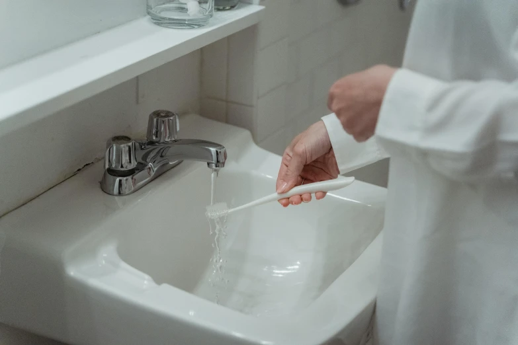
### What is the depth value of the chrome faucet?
about 44.4 in

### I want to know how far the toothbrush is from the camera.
about 42.1 in

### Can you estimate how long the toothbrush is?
about 6.5 in

